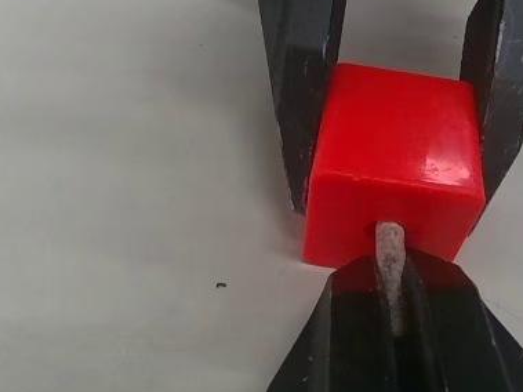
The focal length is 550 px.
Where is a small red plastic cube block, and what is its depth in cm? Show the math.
Position in the image: (398, 158)
Edge pixels: (313, 161), (481, 185)
Size in pixels = sqrt((481 - 313)^2 + (185 - 161)^2) = 170 px
Physical size: about 3.1 cm
Distance = focal length * physical size / size in pixels = 550 * 3.1 / 170 = 10.0 cm
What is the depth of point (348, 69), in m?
0.113
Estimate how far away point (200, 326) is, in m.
0.109
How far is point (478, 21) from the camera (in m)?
0.119
